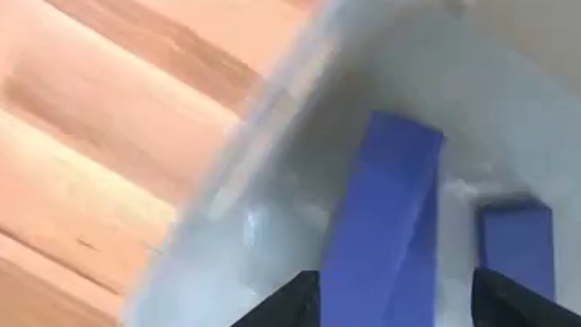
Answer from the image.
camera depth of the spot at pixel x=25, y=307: 21.8 cm
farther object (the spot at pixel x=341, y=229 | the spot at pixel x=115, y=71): The spot at pixel x=115, y=71
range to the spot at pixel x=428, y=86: 18.0 cm
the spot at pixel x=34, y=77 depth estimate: 20.1 cm
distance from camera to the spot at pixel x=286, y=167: 19.4 cm
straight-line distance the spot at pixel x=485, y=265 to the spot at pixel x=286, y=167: 8.5 cm
